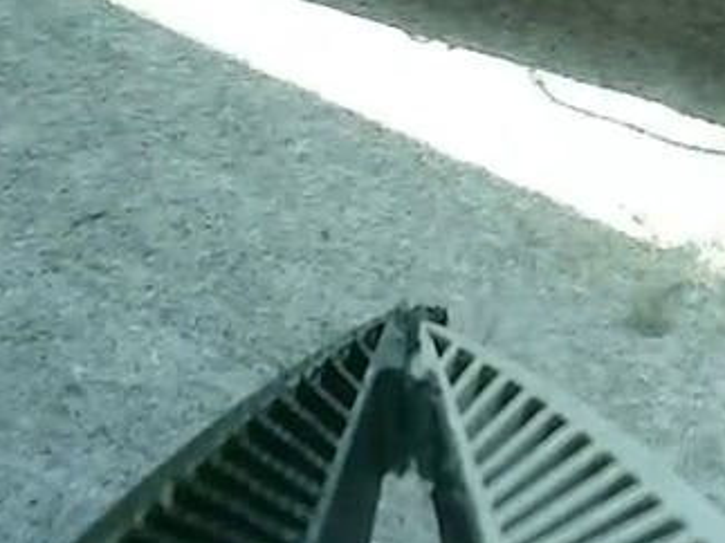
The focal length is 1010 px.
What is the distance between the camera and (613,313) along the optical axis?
0.29 meters

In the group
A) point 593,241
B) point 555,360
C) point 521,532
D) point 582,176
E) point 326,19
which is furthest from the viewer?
point 326,19

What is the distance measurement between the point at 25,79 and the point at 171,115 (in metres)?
0.05

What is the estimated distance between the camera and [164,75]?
14.16 inches

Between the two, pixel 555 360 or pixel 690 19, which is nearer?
pixel 555 360

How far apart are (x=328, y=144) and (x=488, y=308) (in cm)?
8.6

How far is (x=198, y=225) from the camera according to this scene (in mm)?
306

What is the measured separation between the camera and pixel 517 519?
0.10 meters

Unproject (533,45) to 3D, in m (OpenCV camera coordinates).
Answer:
(0.067, -0.089, 0.392)

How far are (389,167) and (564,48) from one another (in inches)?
4.28

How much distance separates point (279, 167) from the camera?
0.33 m

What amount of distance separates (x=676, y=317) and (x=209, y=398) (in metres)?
0.13

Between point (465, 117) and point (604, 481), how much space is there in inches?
10.55

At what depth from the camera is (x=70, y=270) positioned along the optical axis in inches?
11.46

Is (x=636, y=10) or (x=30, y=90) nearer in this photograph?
(x=30, y=90)

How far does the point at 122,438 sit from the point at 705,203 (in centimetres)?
19.7

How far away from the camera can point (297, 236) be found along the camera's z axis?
0.30 meters

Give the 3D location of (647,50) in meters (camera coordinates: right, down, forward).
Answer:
(0.115, -0.089, 0.395)

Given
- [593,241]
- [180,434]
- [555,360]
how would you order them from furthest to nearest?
[593,241], [555,360], [180,434]

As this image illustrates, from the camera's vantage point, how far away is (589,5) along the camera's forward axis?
1.368ft

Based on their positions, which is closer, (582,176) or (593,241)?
(593,241)

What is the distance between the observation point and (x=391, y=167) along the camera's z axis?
0.33m

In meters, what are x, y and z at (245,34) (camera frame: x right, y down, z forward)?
(-0.044, -0.089, 0.382)
